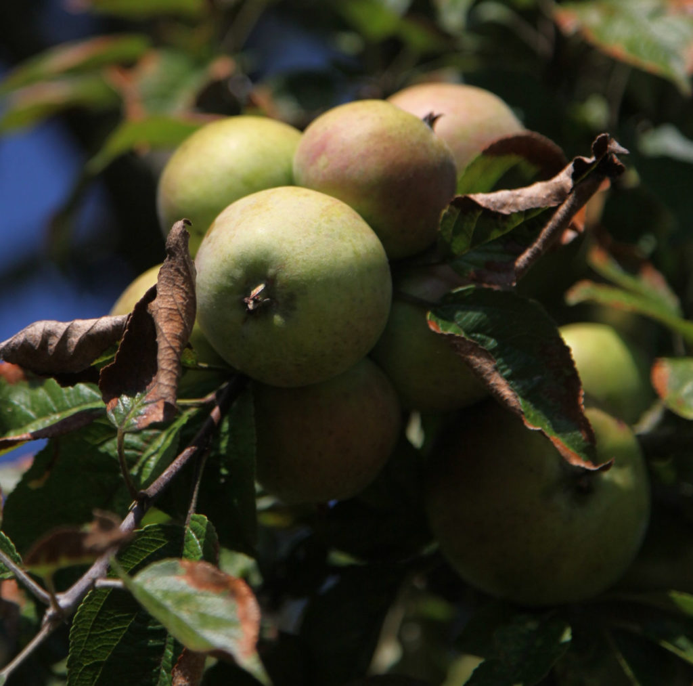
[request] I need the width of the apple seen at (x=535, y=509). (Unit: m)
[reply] Somewhere near 0.070 meters.
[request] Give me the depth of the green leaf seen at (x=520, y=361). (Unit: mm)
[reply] Around 392 millimeters.
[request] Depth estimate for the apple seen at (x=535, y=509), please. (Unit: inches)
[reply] About 16.8 inches.
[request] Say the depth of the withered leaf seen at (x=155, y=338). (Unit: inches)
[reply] About 14.4 inches.
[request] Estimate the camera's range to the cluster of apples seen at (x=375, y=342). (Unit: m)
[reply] It's 0.396 meters away.
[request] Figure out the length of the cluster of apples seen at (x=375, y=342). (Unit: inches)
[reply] It's 7.5 inches long.
